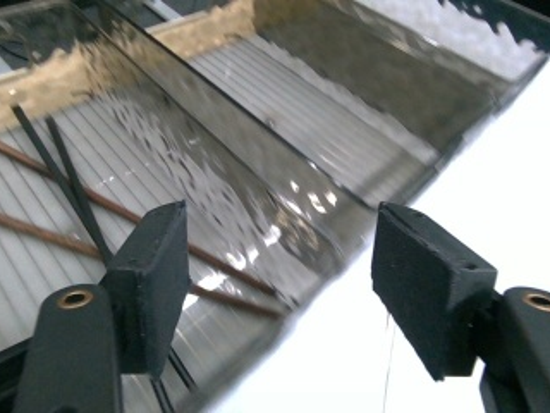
The depth of the chopsticks near x=69, y=195 is 0.23 m.
The scene depth at pixel x=470, y=265 is 0.07 m.
As for pixel x=110, y=193 and pixel x=346, y=98, the farther away is pixel x=346, y=98.
